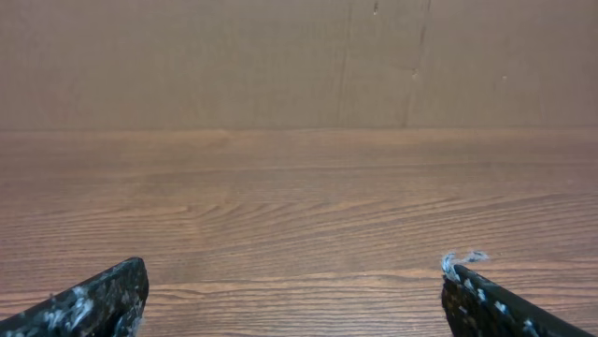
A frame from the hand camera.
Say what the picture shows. The picture shows an empty wood-grain surface in front of a plain brown backdrop, with two dark gripper fingertips at the bottom corners.
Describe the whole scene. A bare brown surface with a wood-grain pattern stretches across the photo, with a plain tan-brown upright panel behind it. Two dark gripper fingertips with pale, speckled markings poke in at the lower left and lower right corners. Nothing is resting on the surface between them.
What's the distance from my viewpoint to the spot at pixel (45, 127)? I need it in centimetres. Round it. 58
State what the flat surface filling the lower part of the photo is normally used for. A flat surface like this is normally used for putting things on or working at.
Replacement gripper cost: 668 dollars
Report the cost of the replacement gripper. 668 dollars
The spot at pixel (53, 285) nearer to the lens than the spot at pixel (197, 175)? yes
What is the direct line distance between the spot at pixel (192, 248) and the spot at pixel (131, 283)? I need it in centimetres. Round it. 26
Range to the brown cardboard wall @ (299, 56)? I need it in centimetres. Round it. 56
